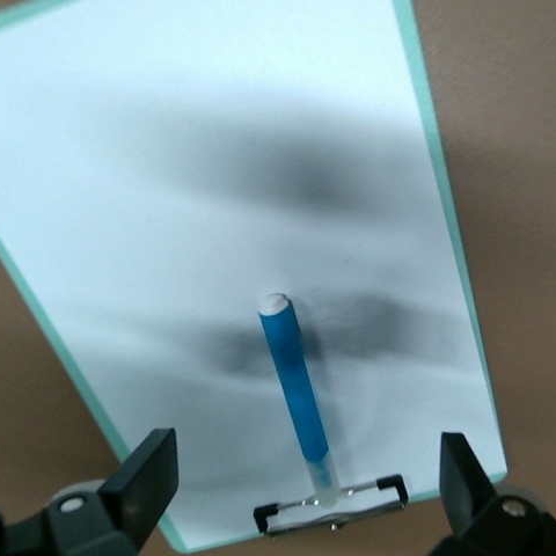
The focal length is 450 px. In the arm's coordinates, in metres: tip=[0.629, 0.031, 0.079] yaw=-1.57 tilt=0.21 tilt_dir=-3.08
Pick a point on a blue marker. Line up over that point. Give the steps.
Blue marker: at (297, 394)
Spot straight below the gripper: (318, 343)
Error right in the image ≈ -0.011 m
Error up in the image ≈ -0.023 m
Image right, in the arm's axes = (cos(yaw), sin(yaw)) = (cos(-1.57), sin(-1.57)) = (0.001, -1.000)
Image up, in the arm's axes = (-sin(yaw), cos(yaw)) = (1.000, 0.001)
Move = error right × image right + error up × image up = -0.011 × (0.001, -1.000) + (-0.023) × (1.000, 0.001) = (-0.023, 0.011) m
New position = tip + move = (0.629, 0.031) + (-0.023, 0.011) = (0.606, 0.042) m
Distance to move = √((-0.023)² + 0.011²) = 0.025 m
Lined up to begin with (within 0.02 m)? 0.025 ≥ 0.02, so no
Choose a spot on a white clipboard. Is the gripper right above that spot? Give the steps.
White clipboard: at (202, 174)
Spot straight below the gripper: (318, 343)
Error right in the image ≈ -0.051 m
Error up in the image ≈ 0.089 m
Image right, in the arm's axes = (cos(yaw), sin(yaw)) = (cos(-1.57), sin(-1.57)) = (0.001, -1.000)
Image up, in the arm's axes = (-sin(yaw), cos(yaw)) = (1.000, 0.001)
Move = error right × image right + error up × image up = -0.051 × (0.001, -1.000) + 0.089 × (1.000, 0.001) = (0.089, 0.051) m
New position = tip + move = (0.629, 0.031) + (0.089, 0.051) = (0.718, 0.082) m
Distance to move = √(0.089² + 0.051²) = 0.103 m
Lined up (within 0.02 m)? 0.103 ≥ 0.02, so no
